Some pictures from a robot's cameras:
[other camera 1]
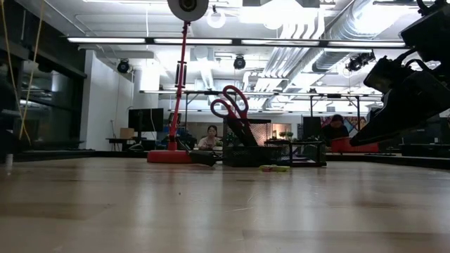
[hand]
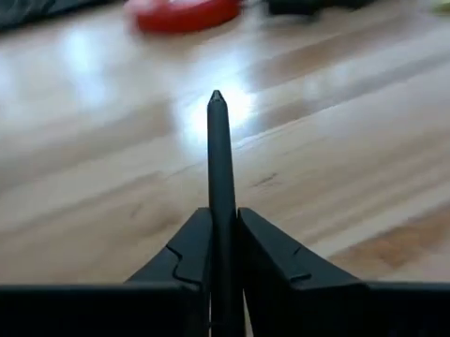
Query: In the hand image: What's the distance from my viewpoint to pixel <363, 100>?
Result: From the lens, pixel <363, 100> is about 0.208 m away.
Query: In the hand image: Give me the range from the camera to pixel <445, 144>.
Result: Along the camera's viewing axis, pixel <445, 144> is 0.171 m out.
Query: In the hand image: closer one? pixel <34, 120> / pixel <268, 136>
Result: For pixel <34, 120> versus pixel <268, 136>, closer to the camera is pixel <268, 136>.
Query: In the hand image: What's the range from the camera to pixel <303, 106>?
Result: The z-distance from the camera to pixel <303, 106> is 0.210 m.
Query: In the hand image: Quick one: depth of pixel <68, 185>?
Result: The distance from the camera to pixel <68, 185> is 0.177 m.
